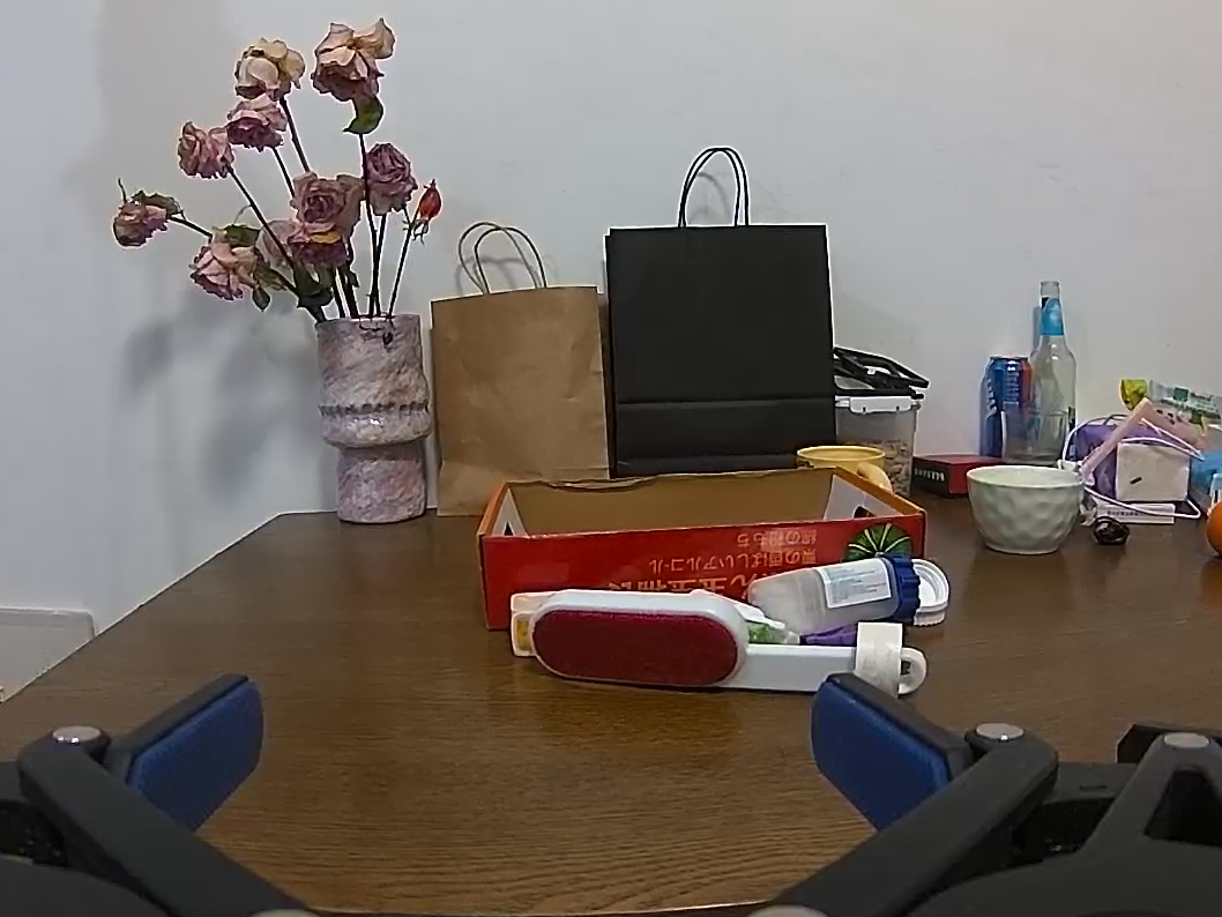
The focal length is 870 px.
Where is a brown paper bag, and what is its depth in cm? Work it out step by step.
Position in the image: (521, 404)
Endpoints: (433, 370), (601, 363)
Apparent span = √((601 − 433)² + (370 − 363)²) = 168 px
True span ≈ 20.7 cm
Depth = focal length × true span ÷ apparent span = 870 × 20.7 ÷ 168 = 107.2 cm
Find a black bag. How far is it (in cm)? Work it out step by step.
Position in the image: (720, 315)
Endpoints: (609, 314), (831, 304)
Apparent span = √((831 − 609)² + (314 − 304)²) = 222 px
True span ≈ 25.6 cm
Depth = focal length × true span ÷ apparent span = 870 × 25.6 ÷ 222 = 100.3 cm
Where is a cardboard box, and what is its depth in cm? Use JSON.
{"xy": [746, 545], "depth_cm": 59.9}
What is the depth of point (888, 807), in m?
0.110
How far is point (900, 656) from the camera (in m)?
0.445
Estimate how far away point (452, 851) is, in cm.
34.6
